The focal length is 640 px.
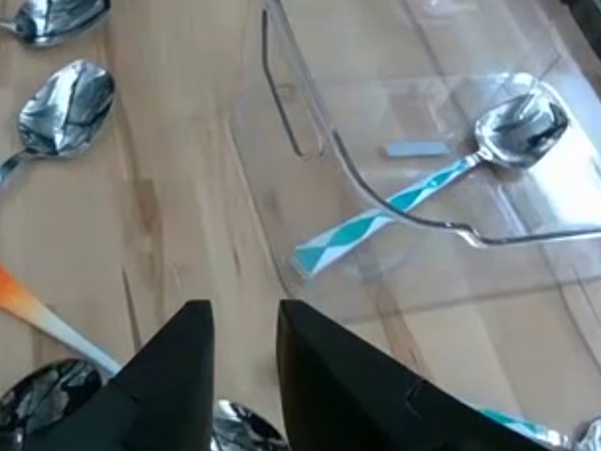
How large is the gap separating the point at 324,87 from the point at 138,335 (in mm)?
197

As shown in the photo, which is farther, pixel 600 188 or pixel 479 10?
pixel 479 10

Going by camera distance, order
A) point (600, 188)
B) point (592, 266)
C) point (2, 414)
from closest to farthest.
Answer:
point (2, 414)
point (592, 266)
point (600, 188)

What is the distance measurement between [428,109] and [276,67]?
9.8 centimetres

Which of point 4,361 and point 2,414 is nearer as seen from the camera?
point 2,414

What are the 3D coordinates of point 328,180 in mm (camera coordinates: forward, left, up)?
(358, -14, 25)

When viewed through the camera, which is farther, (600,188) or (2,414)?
(600,188)

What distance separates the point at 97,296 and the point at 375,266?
0.141 metres

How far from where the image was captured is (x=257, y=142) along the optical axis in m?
0.357

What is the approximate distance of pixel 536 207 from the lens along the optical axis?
0.395m

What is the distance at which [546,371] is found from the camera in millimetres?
338

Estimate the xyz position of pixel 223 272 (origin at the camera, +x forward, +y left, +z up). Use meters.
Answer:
(0.309, 0.038, -0.023)

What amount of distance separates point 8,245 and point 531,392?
0.258 meters

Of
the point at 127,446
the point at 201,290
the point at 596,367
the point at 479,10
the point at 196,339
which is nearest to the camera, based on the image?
the point at 127,446

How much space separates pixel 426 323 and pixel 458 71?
0.623ft

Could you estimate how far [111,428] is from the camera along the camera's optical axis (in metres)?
0.062

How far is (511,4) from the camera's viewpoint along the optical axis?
50.0 centimetres

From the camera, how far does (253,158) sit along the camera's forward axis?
13.80 inches

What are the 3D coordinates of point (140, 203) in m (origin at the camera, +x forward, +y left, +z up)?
(0.313, 0.080, 0.011)

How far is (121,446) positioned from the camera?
5.9 cm

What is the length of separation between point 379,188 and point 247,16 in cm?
14.3

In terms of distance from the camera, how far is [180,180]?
0.328 m

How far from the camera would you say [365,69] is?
41.5 cm
